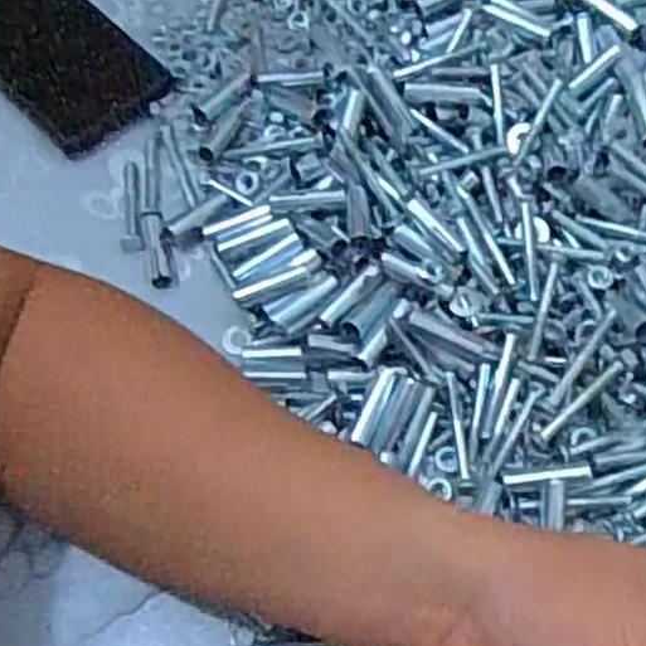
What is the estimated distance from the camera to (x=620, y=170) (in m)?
0.465

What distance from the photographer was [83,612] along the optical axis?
15.69 inches

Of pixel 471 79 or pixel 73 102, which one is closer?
pixel 471 79

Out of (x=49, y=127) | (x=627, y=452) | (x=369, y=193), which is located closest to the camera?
(x=627, y=452)

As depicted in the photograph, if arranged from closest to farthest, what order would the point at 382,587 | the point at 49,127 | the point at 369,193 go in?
the point at 382,587
the point at 369,193
the point at 49,127

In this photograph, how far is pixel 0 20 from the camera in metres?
0.557

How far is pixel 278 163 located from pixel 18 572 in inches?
9.44

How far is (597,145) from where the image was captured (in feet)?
1.547

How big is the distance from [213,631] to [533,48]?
1.109 ft

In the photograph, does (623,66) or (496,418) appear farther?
(623,66)

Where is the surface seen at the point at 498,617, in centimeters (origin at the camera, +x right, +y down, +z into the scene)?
(5.6, 9.4, 28.7)

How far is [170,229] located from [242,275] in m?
0.045

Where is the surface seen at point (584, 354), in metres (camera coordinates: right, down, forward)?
(0.123, 0.015, 0.427)

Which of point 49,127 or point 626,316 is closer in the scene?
point 626,316

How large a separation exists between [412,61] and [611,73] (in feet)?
0.353

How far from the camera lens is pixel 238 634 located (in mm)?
392

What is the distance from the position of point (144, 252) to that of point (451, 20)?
0.214 metres

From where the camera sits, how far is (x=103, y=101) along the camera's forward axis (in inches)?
20.93

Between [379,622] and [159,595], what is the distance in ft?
0.431

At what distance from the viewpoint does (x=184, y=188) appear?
501mm

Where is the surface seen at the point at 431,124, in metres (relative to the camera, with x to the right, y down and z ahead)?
(0.057, -0.104, 0.482)

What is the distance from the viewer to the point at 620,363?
0.423m

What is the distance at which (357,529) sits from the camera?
0.306m
